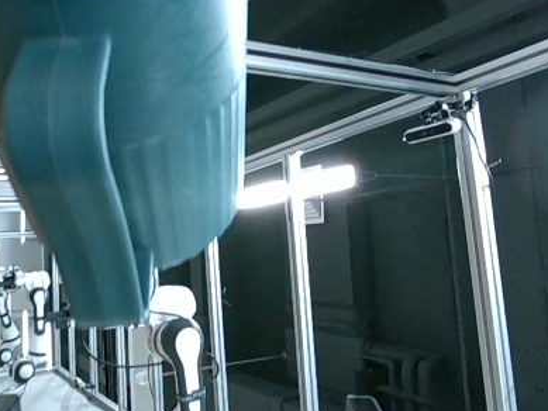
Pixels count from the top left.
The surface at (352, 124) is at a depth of 144.2 cm.
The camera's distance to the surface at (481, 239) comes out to 111.8 cm.
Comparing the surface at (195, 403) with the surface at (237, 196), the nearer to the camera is the surface at (237, 196).
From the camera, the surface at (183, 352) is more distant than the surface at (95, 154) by 116.4 cm.
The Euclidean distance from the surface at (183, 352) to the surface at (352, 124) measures 71.5 cm.
